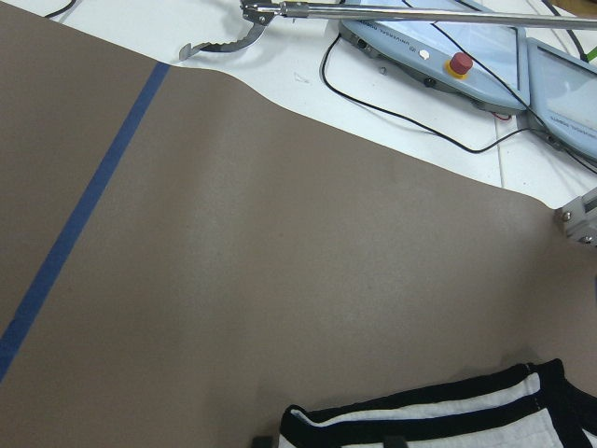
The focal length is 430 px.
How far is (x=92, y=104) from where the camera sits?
29.9 centimetres

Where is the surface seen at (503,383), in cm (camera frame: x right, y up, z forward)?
(13.7, -10.5, 29.0)

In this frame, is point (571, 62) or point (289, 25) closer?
point (289, 25)

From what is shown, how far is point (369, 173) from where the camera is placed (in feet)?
1.151

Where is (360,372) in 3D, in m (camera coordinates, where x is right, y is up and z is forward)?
(0.038, -0.090, 0.267)

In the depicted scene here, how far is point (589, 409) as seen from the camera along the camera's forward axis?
302mm

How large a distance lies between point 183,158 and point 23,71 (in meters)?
0.123

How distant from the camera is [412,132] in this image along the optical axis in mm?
560

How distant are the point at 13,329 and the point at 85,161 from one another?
0.362 ft

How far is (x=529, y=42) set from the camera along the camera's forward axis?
0.712 meters

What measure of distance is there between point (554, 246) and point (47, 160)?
0.398 m

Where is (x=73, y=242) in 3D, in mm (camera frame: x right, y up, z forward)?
(-130, -9, 249)

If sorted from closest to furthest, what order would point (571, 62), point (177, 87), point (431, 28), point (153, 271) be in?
1. point (153, 271)
2. point (177, 87)
3. point (431, 28)
4. point (571, 62)

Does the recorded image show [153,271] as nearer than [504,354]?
Yes

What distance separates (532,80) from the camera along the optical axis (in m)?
0.655

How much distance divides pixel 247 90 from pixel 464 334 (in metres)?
0.247

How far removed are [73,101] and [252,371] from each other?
0.710 feet

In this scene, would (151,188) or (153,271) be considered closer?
(153,271)

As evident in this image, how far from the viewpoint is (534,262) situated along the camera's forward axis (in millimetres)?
361

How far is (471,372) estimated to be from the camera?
0.958ft

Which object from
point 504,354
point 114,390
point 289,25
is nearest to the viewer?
point 114,390

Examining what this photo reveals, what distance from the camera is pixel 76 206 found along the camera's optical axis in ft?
0.853

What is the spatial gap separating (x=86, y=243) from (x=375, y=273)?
0.187 metres
